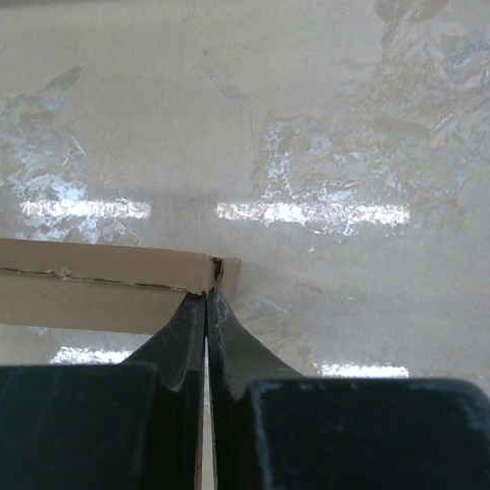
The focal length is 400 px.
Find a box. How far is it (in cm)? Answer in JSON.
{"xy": [49, 281], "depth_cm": 15.8}
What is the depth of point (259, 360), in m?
0.083
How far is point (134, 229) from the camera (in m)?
0.296
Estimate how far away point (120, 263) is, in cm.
15.9
